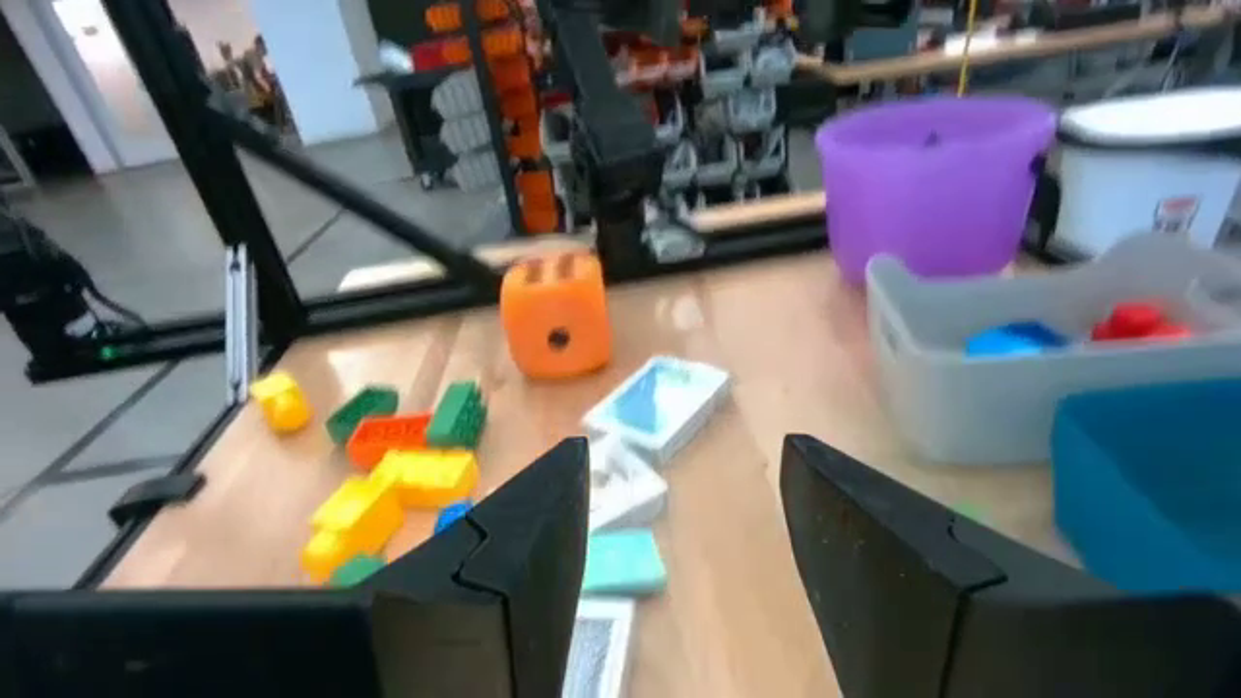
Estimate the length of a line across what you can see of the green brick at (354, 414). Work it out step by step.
Real span ≈ 5.5 cm
Opposite edges: (329, 431), (395, 390)
Apparent span = √((395 − 329)² + (431 − 390)²) = 78 px
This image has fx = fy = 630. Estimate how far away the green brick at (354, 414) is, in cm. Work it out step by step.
Depth = focal length × real span / apparent span = 630 × 5.5 / 78 = 44.4 cm
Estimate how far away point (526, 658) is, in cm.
6.5
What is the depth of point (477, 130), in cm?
253.8
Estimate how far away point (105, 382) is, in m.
2.45
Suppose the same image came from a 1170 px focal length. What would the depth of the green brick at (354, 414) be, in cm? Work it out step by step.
Depth = focal length × real span / apparent span = 1170 × 5.5 / 78 = 82.5 cm
